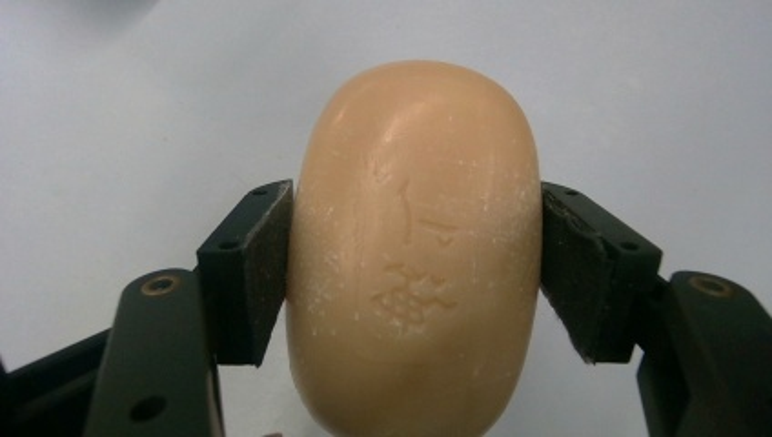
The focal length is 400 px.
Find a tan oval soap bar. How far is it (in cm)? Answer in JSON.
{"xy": [416, 239], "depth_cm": 7.6}
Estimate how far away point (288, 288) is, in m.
0.090
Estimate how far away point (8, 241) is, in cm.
17.6
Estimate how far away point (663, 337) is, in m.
0.068
